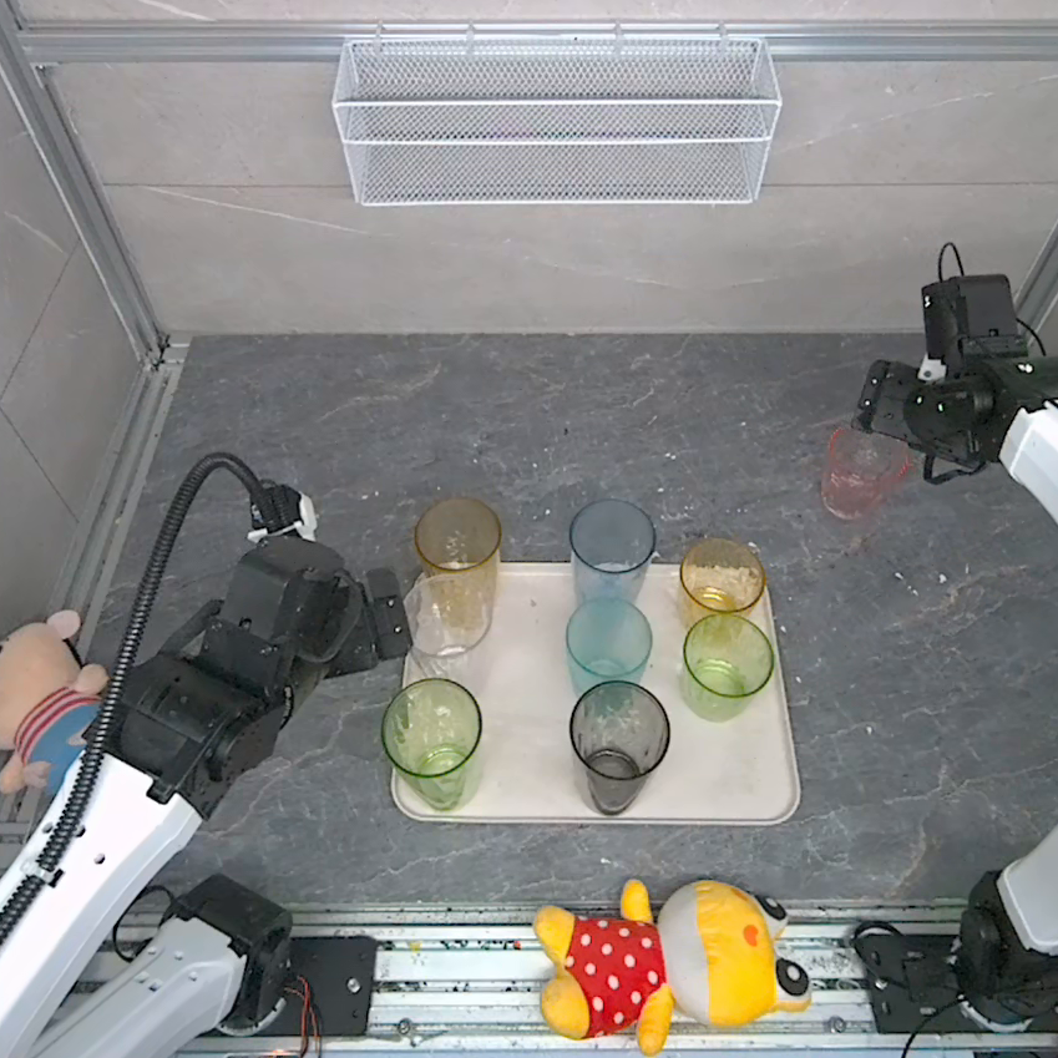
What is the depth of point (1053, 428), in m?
0.584
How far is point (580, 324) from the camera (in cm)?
126.0
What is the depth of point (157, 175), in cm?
108.1
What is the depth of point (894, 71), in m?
0.986
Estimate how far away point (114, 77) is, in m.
0.984
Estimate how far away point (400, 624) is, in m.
0.689
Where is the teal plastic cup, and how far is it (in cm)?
(606, 638), 91.7 cm
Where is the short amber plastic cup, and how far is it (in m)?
(719, 578), 0.971 m
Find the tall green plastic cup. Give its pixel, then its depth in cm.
(431, 743), 85.1 cm
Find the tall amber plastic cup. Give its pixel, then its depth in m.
(450, 529), 0.874 m
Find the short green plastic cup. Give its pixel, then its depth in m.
(724, 657), 0.919 m
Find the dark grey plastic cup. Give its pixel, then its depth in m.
(621, 733), 0.719 m
